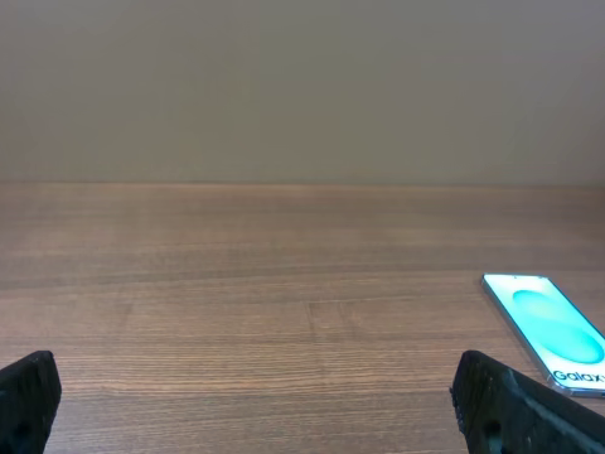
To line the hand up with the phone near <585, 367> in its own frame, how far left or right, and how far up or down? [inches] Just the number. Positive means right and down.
[10.2, 6.6]

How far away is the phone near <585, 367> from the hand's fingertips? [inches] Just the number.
13.8

